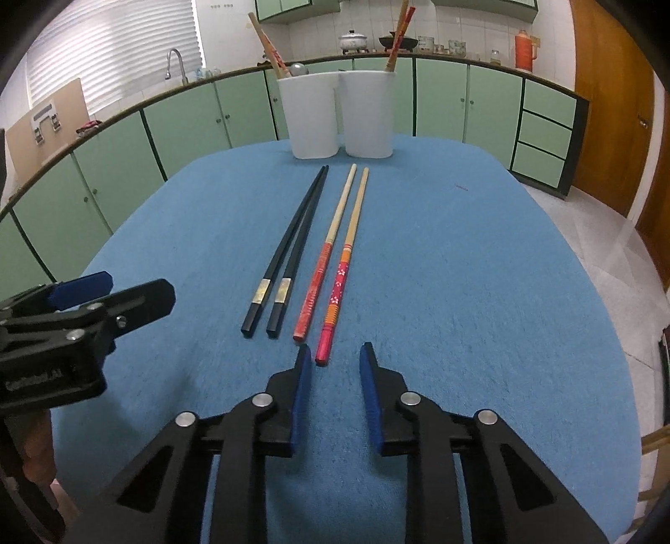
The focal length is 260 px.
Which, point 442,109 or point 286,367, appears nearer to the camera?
point 286,367

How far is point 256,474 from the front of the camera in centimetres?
4.8

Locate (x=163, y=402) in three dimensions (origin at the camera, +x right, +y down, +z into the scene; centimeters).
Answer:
(-9.9, 6.8, 11.3)

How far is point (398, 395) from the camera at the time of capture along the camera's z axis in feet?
0.274

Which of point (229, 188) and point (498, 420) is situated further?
point (229, 188)

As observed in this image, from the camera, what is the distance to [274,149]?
386 mm

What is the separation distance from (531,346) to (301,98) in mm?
343

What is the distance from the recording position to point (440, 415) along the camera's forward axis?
0.221 ft

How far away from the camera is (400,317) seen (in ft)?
0.467

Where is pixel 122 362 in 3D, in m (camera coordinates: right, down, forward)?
(-0.153, 0.056, 0.131)

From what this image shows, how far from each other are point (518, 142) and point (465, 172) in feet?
5.133

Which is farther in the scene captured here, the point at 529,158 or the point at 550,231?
the point at 529,158

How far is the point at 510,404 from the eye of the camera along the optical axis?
97mm

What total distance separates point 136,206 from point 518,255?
5.183ft

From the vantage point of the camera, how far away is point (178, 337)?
0.475ft

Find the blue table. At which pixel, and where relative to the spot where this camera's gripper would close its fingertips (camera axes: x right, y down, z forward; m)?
(482, 268), offset (0.103, -0.048, 0.032)

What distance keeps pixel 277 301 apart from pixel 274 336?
0.072ft

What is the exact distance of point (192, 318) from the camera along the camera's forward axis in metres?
0.155
